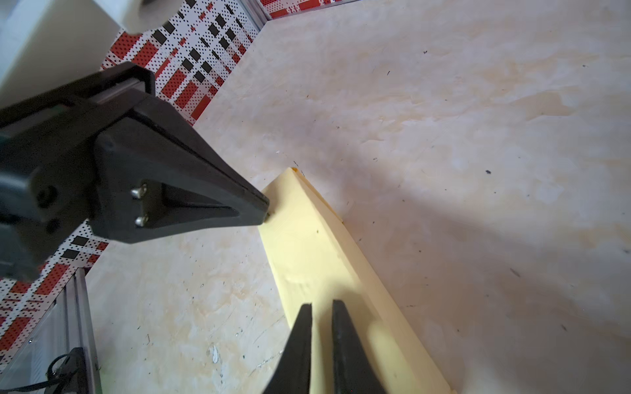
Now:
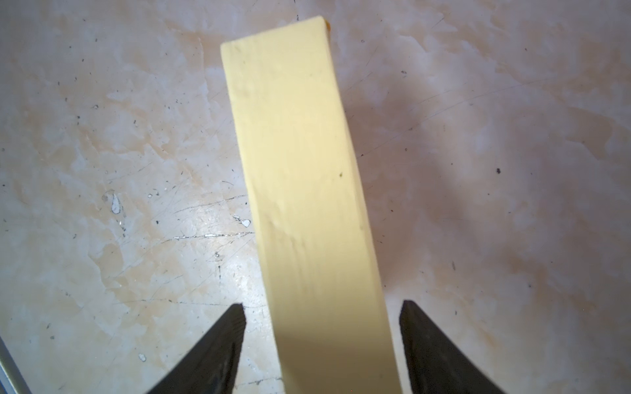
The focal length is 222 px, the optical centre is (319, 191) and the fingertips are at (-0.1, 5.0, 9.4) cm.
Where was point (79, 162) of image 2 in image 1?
[193, 331]
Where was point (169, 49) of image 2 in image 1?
[238, 228]
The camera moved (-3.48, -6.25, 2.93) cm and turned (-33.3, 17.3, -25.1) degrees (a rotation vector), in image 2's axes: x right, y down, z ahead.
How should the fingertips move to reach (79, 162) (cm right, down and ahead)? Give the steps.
Match in image 1: (193, 331)
Lens distortion: small, but non-square pixels can throw off triangulation
Estimated depth: about 19.7 cm
Right of the camera: about -21.4 cm
Down from the camera: about -2.4 cm
From the fingertips = (right, down, depth) - fingertips = (-21.4, -2.4, 19.7) - (-0.1, 5.0, 9.4) = (-21.3, -7.4, 10.3) cm
Between the fingers? no
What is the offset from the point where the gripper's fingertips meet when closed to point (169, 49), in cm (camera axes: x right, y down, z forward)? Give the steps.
Match in image 1: (238, 228)
Lens distortion: small, but non-square pixels can throw off triangulation
Estimated depth: about 19.3 cm
Right of the camera: about -13.2 cm
Down from the camera: about -11.6 cm
From the fingertips = (right, down, depth) - fingertips = (-13.2, -11.6, 19.3) - (-0.1, 5.0, 9.4) = (-13.1, -16.6, 9.9) cm
Between the fingers? no
